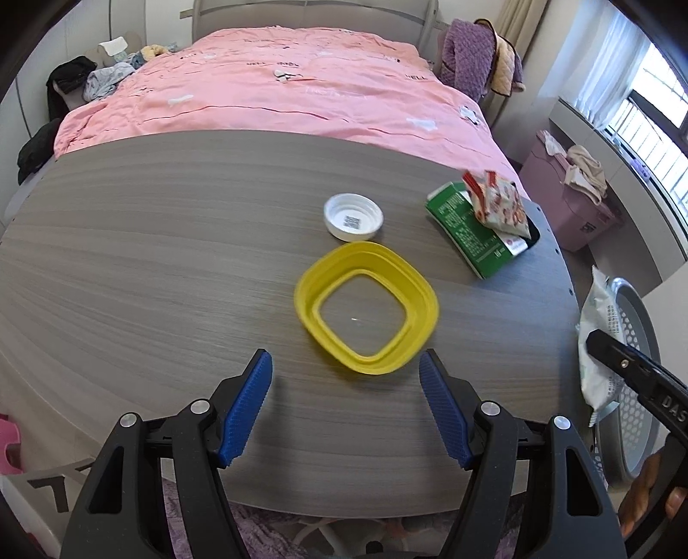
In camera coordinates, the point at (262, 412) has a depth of 12.1 cm.
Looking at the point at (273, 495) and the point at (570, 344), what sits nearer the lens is the point at (273, 495).
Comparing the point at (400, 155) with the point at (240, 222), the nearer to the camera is the point at (240, 222).
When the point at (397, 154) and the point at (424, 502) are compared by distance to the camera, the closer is the point at (424, 502).
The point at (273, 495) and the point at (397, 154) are 30.4 cm apart.
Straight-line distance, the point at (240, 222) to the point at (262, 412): 12.8 cm.
